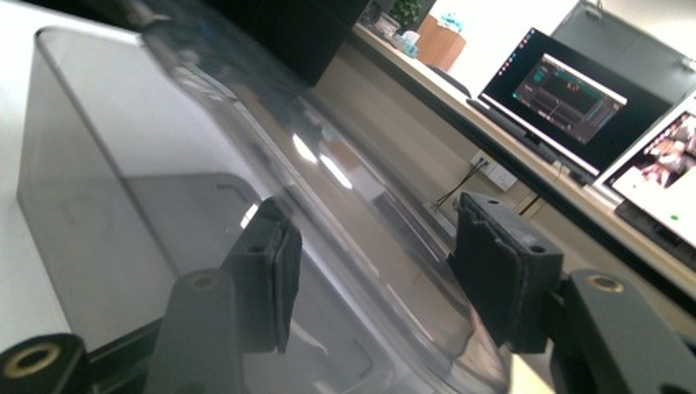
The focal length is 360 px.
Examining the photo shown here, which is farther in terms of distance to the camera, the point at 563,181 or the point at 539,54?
the point at 539,54

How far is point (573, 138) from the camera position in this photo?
1.463 m

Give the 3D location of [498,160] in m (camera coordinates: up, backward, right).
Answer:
(0.097, -0.957, 0.405)

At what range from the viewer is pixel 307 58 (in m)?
1.288

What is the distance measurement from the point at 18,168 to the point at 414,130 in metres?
1.361

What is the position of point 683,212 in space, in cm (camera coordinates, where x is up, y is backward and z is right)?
(-5.9, -126.8, 120.3)

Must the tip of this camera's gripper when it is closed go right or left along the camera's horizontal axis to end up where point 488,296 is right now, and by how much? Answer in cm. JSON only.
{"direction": "right", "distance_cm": 2.3}

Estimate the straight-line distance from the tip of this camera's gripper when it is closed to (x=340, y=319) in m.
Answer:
0.173

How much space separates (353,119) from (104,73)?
145.8 centimetres

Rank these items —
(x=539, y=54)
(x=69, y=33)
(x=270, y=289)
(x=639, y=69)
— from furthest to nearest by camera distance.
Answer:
(x=639, y=69), (x=539, y=54), (x=69, y=33), (x=270, y=289)

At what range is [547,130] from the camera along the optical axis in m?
1.518

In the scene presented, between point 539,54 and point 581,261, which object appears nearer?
point 581,261

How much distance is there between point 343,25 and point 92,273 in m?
1.186

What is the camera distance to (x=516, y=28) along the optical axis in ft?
11.943

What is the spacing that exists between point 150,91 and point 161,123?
0.090ft

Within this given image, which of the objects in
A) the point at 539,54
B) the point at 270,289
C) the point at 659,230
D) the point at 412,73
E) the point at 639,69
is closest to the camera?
the point at 270,289

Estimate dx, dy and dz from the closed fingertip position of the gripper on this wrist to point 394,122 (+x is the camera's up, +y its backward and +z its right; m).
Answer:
(0.320, -1.400, 0.192)

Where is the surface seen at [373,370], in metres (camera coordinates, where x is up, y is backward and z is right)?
(-0.119, -0.242, 0.018)

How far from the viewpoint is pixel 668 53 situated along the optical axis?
3.086 m

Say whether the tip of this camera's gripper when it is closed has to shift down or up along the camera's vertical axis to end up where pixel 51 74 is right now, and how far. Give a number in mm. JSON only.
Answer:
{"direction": "up", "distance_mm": 58}

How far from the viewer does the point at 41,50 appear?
0.510 feet

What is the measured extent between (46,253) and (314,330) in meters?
0.158

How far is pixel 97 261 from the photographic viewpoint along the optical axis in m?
0.195

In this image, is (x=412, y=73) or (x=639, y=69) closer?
(x=412, y=73)

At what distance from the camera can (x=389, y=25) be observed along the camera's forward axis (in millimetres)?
1884

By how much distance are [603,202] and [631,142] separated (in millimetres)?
262

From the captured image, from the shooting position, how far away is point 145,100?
22.6cm
